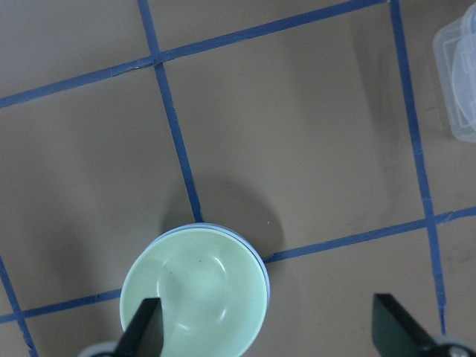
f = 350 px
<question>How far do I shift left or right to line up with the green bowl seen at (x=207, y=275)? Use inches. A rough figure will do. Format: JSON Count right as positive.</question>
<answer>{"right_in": -2}</answer>
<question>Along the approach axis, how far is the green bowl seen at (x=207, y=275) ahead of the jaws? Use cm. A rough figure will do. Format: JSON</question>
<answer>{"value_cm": 21}</answer>
